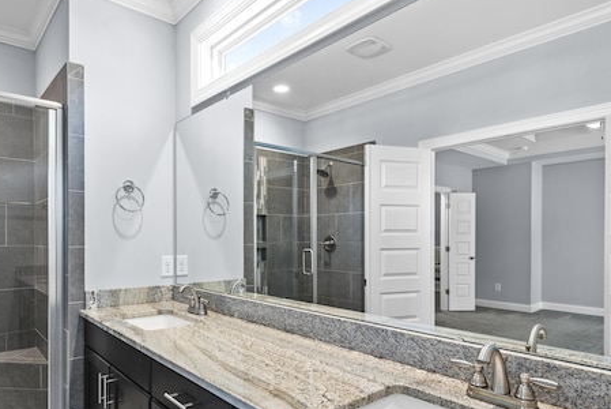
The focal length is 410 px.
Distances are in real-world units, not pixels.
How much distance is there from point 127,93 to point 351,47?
1.42 m

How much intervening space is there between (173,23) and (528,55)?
7.04ft

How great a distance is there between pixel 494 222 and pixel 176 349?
1086mm

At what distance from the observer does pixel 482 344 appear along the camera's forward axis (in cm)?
115

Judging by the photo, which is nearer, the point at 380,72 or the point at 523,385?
the point at 523,385

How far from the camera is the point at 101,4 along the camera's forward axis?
2260 millimetres

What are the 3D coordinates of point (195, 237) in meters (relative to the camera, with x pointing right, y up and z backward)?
(-0.66, -0.20, -2.37)

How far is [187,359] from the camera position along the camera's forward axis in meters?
1.27

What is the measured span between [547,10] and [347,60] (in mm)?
674

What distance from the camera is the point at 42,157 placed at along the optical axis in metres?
2.17

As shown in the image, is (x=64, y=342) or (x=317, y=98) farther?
(x=64, y=342)

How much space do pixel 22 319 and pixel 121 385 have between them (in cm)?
116

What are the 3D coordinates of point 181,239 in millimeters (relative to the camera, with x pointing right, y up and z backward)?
(-768, -216, -2453)

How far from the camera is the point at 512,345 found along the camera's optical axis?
112cm

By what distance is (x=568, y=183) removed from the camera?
3.38ft

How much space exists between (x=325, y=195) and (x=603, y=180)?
2.79 feet

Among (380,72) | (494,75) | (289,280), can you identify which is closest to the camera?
(494,75)

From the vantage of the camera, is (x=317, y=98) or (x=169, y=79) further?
(x=169, y=79)

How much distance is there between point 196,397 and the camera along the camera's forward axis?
45.0 inches

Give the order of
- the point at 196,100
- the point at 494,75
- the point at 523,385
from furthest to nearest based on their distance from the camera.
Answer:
the point at 196,100 → the point at 494,75 → the point at 523,385

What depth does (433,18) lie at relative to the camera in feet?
4.44

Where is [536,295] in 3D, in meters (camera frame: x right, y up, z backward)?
(0.56, -0.23, -1.06)

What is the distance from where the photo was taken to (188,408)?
117 cm
